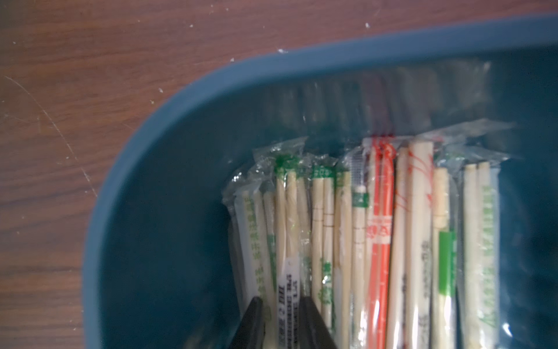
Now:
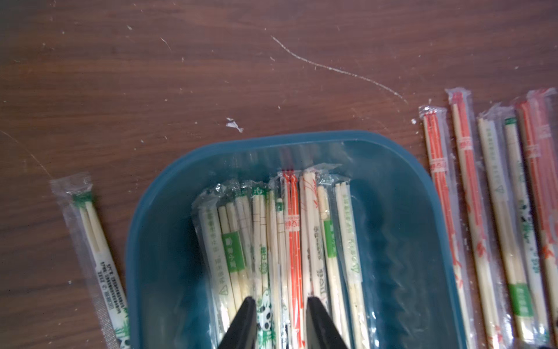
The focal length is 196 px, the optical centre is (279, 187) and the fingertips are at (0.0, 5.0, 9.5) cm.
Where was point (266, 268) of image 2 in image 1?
[331, 295]
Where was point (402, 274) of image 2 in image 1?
out of view
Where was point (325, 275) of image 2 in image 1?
[430, 323]
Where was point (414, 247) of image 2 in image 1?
out of view
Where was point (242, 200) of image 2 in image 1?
[296, 184]
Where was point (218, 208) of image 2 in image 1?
[262, 195]
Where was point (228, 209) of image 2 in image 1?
[276, 198]
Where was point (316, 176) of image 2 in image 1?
[435, 149]
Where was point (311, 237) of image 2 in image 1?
[415, 258]
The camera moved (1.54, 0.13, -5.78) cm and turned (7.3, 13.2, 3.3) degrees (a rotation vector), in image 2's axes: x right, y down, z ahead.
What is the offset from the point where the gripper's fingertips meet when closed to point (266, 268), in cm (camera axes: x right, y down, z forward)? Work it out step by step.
In image 1: (331, 295)
Lens distortion: small
Corrected for the turn = (331, 295) rotated by (-7.3, -13.2, -3.3) degrees = (294, 323)
Disparity in y = 323 - 268 = 55 px
Pixels from centre = 323 - 187 = 136 px
Depth = (focal length * move down - pixels from centre * move ahead) / disparity = (196 * 0.13 - 136 * (-5.78)) / 55 = (25.48 - (-786.08)) / 55 = 811.56 / 55 = 14.8 cm
Right of the camera: about -0.9 cm
Down from the camera: about 5.7 cm
Offset = (right, down, depth) - fingertips = (-0.9, 5.7, 14.8) - (0.0, 5.0, 9.5) = (-0.9, 0.7, 5.3) cm
If I closed now, would that point be between the fingertips? no
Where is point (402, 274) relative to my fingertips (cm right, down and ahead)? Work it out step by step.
In image 1: out of view, so can't triangulate
Depth by eye: about 13.5 cm
Right of the camera: about 8.5 cm
Down from the camera: about 5.6 cm
Offset = (right, down, depth) - fingertips = (8.5, 5.6, 13.5) - (0.0, 5.0, 9.5) = (8.5, 0.6, 4.0) cm
If I closed now, would that point be between the fingertips? no
